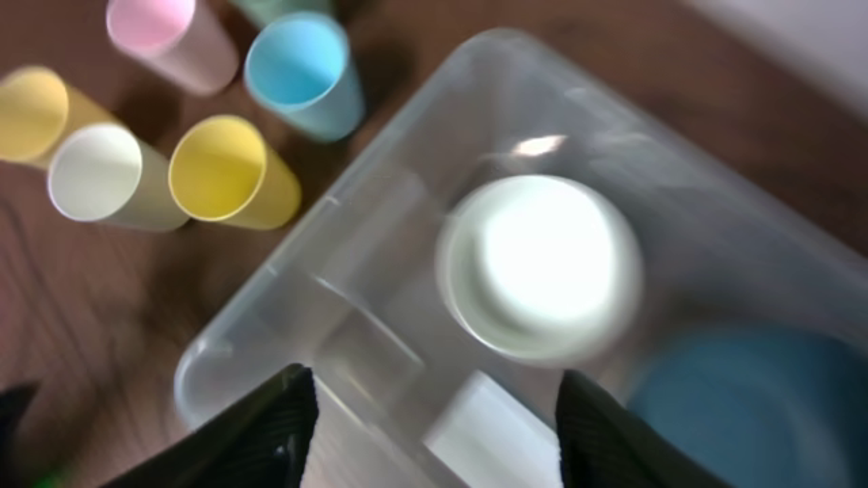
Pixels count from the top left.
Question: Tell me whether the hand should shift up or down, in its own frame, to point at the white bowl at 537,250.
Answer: down

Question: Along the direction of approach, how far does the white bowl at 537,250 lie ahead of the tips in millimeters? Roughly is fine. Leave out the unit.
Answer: 214

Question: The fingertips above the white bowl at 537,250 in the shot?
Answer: no

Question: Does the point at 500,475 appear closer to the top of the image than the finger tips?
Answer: no

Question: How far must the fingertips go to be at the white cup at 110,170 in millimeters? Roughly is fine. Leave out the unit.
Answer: 386

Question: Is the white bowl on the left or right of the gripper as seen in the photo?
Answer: right

